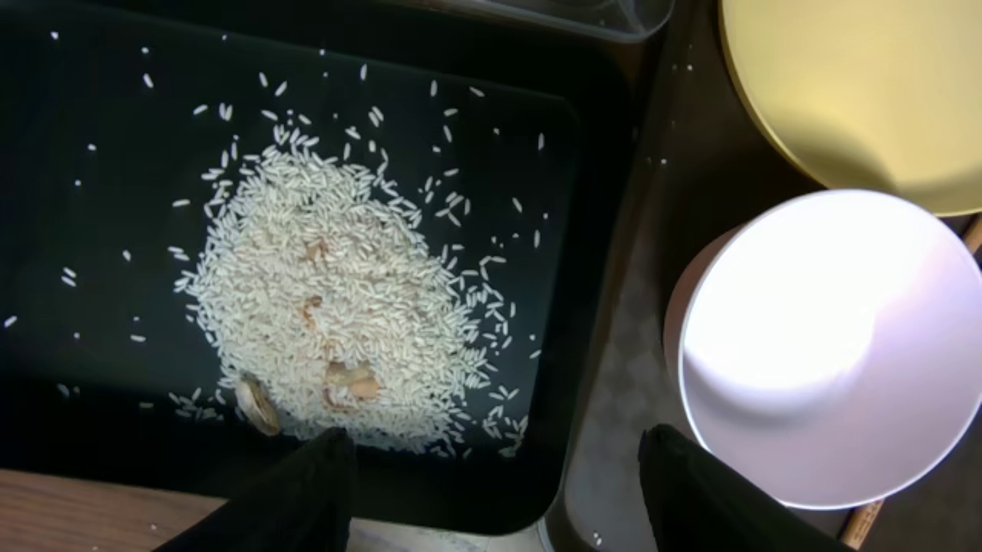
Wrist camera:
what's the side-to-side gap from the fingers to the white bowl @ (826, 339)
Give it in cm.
15.2 cm right.

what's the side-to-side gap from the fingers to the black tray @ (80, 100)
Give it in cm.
17.1 cm left.

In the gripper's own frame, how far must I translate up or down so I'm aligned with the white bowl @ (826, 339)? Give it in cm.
It's 5.3 cm down.

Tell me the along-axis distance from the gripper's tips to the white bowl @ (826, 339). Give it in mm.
It's 120 mm.

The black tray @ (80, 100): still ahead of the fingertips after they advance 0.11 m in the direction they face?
Yes.

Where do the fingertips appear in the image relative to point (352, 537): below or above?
In the image, the fingertips are above point (352, 537).

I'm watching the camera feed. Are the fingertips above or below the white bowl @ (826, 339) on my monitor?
The fingertips appear below the white bowl @ (826, 339) in the picture.

